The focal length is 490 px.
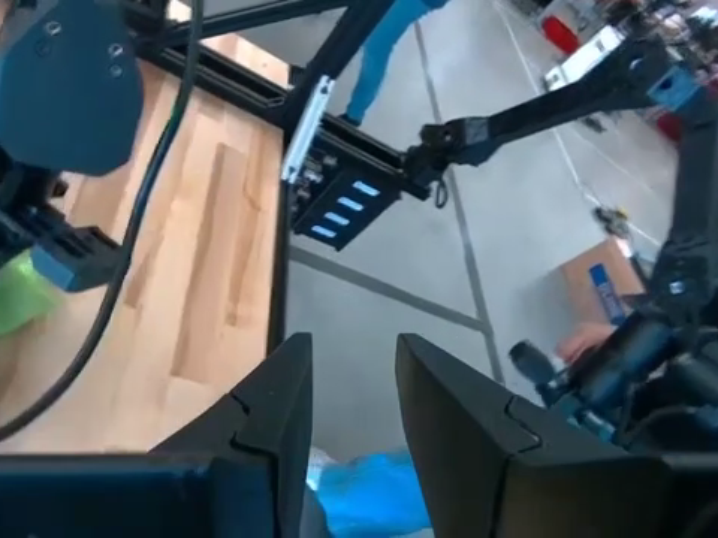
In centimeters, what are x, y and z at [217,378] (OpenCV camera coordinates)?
(-13.7, 10.6, 45.8)

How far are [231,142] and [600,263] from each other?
2.762 metres

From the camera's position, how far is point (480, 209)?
9.615 ft

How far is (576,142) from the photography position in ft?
15.742

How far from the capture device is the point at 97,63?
0.215 meters

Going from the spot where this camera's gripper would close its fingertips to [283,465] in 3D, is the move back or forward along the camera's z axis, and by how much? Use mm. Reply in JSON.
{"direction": "back", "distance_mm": 48}

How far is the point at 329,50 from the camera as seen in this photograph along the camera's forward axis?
0.625 m

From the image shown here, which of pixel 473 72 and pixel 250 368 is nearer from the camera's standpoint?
pixel 250 368

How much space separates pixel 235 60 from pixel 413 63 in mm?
2819

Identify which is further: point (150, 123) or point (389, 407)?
point (389, 407)

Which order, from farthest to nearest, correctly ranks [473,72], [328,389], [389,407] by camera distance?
[473,72] → [389,407] → [328,389]

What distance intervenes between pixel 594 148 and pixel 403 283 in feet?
12.499

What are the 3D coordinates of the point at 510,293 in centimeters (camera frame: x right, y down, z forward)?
(78.9, 13.0, 261.9)

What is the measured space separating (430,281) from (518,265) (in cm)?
83.8

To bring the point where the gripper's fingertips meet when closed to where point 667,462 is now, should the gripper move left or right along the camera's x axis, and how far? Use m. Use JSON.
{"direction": "right", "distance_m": 0.023}

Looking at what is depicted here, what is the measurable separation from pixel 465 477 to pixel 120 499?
0.173ft

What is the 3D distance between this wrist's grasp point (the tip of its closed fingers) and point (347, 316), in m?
1.702

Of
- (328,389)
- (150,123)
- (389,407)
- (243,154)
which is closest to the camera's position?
(150,123)

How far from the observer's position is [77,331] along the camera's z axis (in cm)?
40.0

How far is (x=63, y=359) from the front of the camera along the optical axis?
1.250 feet

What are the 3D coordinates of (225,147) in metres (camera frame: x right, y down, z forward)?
(-0.179, -0.163, 0.634)

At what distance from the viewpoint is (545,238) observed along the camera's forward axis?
326.2cm

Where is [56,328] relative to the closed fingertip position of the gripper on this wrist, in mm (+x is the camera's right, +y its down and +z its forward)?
(-259, 30, 280)

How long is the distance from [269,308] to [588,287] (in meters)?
2.764

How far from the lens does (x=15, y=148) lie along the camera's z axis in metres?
0.208

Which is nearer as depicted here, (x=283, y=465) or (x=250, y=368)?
(x=283, y=465)

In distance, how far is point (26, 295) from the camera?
0.361 metres
